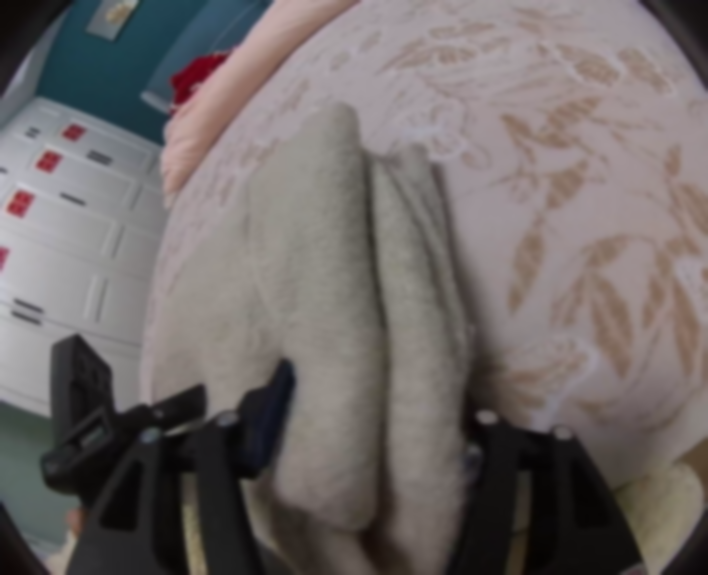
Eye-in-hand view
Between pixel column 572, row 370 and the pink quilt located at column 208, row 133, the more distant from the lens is the pink quilt located at column 208, row 133.
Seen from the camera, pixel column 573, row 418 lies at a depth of 7.5cm.
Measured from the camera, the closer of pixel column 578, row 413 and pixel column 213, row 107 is pixel column 578, row 413.
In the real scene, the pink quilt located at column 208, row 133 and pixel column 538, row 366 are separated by 110.2cm, point to point.
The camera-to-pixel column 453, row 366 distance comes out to 8.6cm.
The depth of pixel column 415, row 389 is 8.3cm.
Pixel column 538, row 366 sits 9.0cm from the camera.
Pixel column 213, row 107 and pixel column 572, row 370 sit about 109.3cm from each other.
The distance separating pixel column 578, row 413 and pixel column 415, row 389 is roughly 7.1cm.
